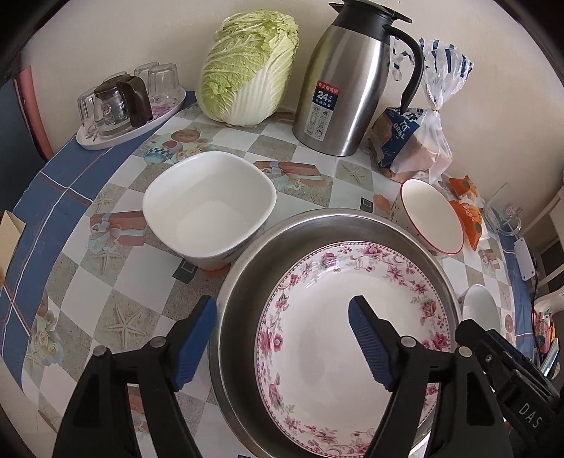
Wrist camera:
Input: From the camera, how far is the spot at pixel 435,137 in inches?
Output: 9.6 inches.
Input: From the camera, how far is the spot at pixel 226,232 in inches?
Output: 8.9 inches.
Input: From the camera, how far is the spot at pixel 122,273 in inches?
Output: 7.2 inches.
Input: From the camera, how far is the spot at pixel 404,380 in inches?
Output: 2.0 inches.
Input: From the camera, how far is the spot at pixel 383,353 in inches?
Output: 2.6 inches.
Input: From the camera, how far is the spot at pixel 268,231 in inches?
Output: 6.6 inches.
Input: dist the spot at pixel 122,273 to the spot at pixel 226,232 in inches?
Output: 4.9 inches.
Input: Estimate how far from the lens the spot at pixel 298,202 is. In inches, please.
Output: 10.5 inches.
